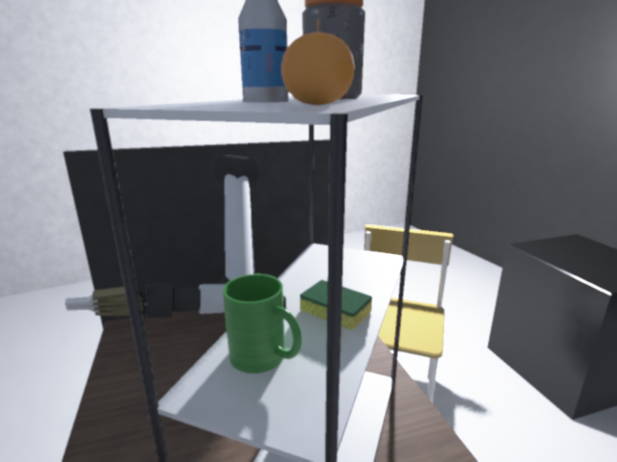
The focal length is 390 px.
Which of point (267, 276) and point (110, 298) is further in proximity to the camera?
point (110, 298)

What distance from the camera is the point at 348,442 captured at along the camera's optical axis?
28.23 inches

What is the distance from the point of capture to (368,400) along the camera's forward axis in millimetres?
811

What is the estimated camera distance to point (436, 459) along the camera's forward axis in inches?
27.21

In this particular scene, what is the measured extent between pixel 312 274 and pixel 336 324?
0.408 m

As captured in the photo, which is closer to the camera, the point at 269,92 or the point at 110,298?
the point at 269,92

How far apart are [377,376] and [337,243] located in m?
0.708

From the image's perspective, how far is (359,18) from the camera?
447mm

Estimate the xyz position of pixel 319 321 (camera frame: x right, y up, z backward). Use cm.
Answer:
(1.6, -13.1, -55.5)

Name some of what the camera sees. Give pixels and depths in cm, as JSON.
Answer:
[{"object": "sponge", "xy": [352, 304], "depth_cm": 54.6}, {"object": "mug", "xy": [257, 323], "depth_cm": 43.3}]

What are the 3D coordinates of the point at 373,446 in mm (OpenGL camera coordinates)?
(119, -395, -709)

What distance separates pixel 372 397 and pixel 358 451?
0.447ft

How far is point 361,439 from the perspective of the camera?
28.45 inches

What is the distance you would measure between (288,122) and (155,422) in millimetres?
349

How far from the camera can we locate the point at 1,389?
6.793 ft

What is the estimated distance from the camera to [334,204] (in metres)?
0.253

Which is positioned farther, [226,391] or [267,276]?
[267,276]

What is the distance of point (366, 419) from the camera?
2.514ft
